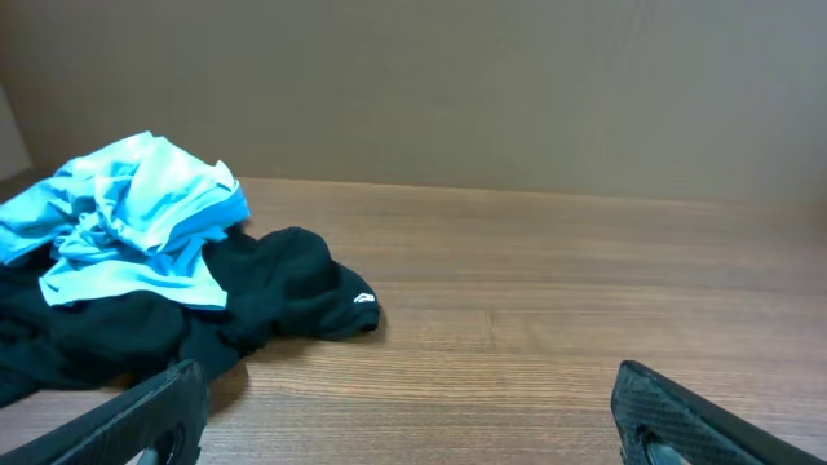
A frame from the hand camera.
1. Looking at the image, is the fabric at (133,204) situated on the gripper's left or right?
left
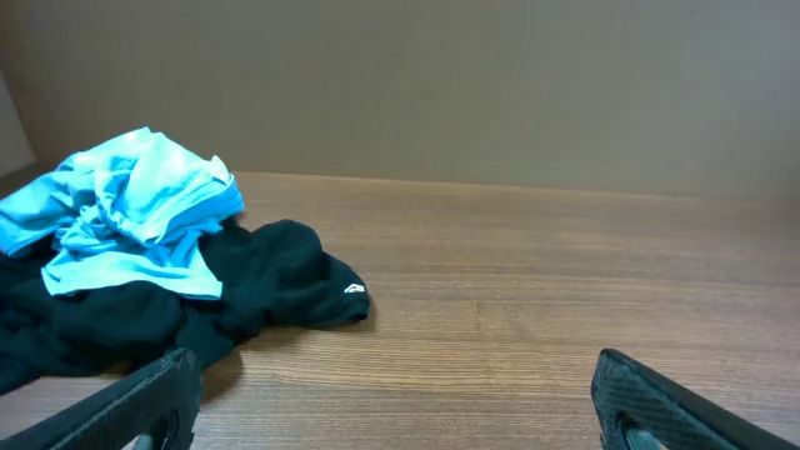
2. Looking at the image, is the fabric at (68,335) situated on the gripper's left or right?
left
